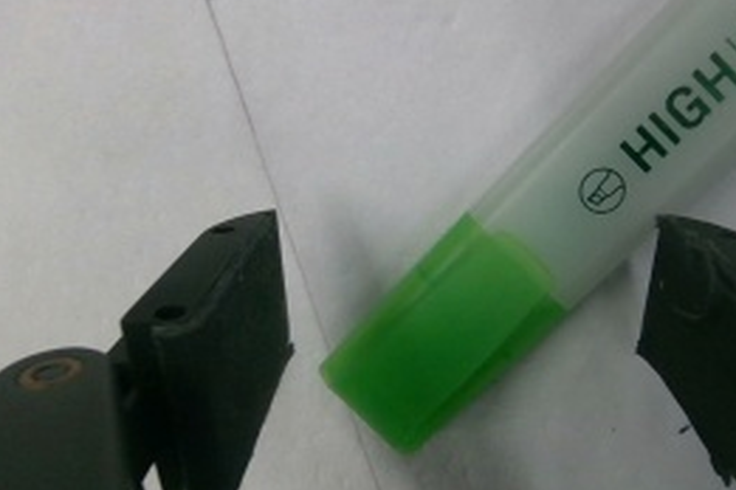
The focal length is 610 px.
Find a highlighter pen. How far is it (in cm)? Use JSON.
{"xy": [723, 66], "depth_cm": 8.8}
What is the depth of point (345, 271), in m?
0.118
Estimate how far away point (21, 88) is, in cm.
11.9
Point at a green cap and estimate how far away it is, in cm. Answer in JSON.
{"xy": [469, 311], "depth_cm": 10.2}
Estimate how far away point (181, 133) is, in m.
0.117
